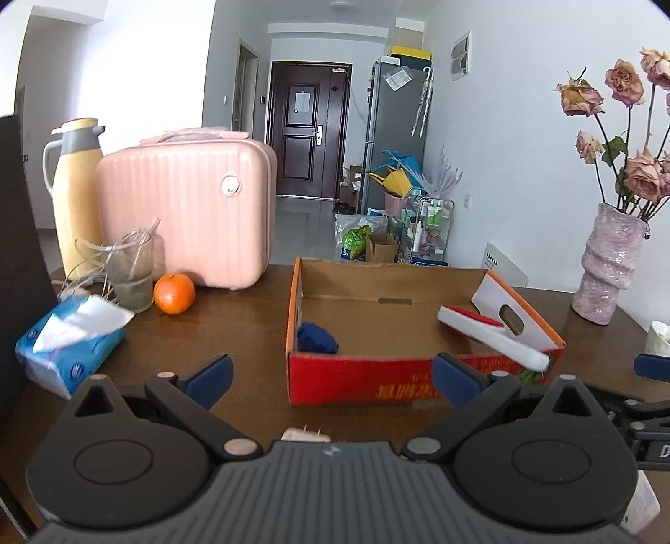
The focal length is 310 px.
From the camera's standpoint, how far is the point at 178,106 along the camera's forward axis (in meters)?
2.149

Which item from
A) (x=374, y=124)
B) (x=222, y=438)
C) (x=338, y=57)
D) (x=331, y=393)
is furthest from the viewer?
(x=338, y=57)

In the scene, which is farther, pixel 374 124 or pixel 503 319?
pixel 374 124

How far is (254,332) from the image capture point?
40.6cm

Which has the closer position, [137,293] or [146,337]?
[146,337]

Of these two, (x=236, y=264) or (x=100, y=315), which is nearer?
(x=100, y=315)

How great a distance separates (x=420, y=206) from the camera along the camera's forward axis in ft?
6.308

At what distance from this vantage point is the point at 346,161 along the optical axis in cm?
442.4

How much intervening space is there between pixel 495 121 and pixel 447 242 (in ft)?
2.973

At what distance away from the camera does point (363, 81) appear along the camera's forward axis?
3863 mm

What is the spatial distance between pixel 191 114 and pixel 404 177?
1.888 metres

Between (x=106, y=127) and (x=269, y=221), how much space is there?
3.017m

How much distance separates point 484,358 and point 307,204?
167.86 inches

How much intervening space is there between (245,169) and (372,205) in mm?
2706

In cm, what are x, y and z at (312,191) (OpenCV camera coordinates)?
(-31.6, -133.2, 464.5)

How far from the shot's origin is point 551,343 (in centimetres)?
32.0

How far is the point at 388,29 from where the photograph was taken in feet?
10.582

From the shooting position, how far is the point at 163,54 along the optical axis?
191.0 cm

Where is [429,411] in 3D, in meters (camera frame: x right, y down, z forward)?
(0.103, 0.141, 0.302)

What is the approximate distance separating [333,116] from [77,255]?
4.390m

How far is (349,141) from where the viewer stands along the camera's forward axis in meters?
4.292

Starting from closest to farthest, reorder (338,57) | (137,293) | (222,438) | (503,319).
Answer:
(222,438) → (137,293) → (503,319) → (338,57)

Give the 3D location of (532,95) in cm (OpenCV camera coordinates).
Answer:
(86.3, -79.7, 98.3)
